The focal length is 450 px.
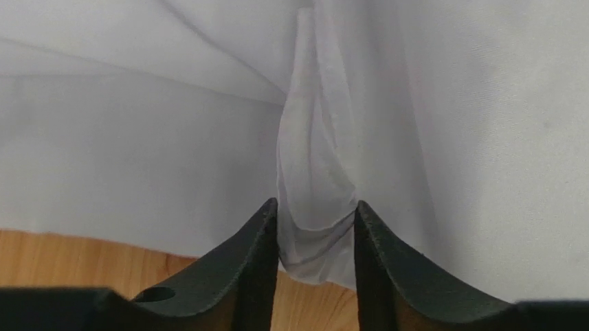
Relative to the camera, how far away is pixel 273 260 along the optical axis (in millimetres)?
95

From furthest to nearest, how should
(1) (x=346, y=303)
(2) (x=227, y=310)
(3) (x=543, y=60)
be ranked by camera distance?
(1) (x=346, y=303), (3) (x=543, y=60), (2) (x=227, y=310)

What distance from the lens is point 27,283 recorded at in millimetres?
214

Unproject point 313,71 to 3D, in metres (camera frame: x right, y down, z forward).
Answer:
(0.006, -0.030, 0.140)

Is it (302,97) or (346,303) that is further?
(346,303)

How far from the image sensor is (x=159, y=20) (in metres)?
0.148

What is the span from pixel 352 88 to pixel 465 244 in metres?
0.063

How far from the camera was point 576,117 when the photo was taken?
0.136 meters

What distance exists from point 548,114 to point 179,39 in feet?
0.401

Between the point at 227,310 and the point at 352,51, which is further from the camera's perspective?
the point at 352,51

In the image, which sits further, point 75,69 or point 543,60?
point 75,69

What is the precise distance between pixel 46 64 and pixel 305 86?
0.095m

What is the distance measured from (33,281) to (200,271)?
16.4 cm

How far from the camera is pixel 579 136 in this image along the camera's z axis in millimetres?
138

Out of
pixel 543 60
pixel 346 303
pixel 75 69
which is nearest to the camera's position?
pixel 543 60

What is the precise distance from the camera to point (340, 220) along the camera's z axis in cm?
14.5

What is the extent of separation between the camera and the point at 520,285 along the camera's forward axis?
0.148 meters

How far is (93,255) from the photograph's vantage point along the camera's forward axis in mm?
203

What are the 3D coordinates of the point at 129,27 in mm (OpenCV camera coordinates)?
(-55, -46, 151)

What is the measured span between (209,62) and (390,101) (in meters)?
0.063

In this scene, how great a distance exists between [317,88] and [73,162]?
107 mm

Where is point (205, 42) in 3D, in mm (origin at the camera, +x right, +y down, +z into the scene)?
(-29, -41, 150)

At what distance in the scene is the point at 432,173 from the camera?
0.142 m
